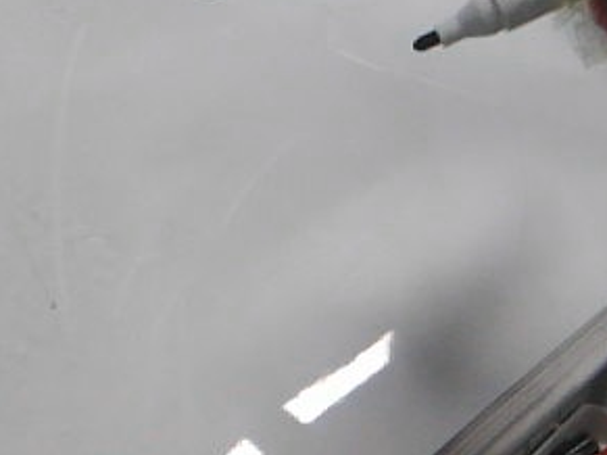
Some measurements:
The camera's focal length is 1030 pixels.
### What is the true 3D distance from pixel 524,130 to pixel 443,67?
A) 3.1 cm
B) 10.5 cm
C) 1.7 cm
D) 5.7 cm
D) 5.7 cm

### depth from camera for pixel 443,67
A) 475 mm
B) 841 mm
A) 475 mm

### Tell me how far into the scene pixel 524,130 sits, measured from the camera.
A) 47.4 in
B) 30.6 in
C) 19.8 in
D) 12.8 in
C) 19.8 in

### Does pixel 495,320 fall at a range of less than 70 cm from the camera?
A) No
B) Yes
B) Yes

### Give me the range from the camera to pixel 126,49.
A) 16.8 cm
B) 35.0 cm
B) 35.0 cm

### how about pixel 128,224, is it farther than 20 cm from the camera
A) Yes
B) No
A) Yes

